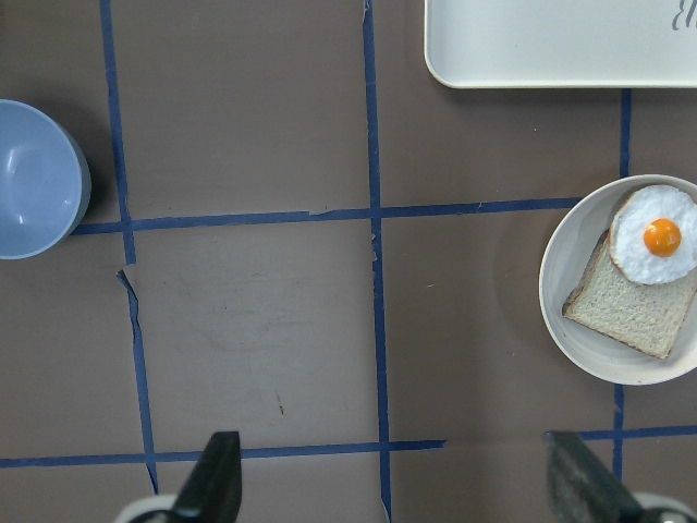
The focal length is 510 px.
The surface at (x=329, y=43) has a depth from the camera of 17.9 inches.
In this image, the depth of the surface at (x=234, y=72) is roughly 18.1 inches.
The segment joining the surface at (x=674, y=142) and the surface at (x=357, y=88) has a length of 11.9 inches.
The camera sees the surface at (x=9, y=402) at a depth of 20.6 inches.
